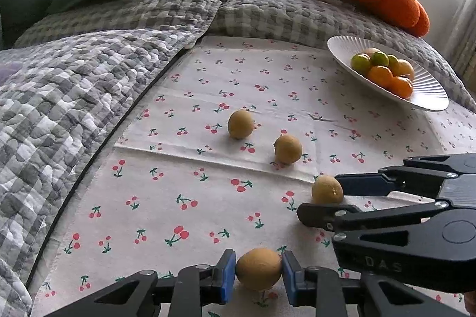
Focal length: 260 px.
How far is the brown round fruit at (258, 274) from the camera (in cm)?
15.1
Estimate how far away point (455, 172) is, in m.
0.14
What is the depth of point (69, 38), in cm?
25.4
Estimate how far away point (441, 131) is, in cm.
31.8
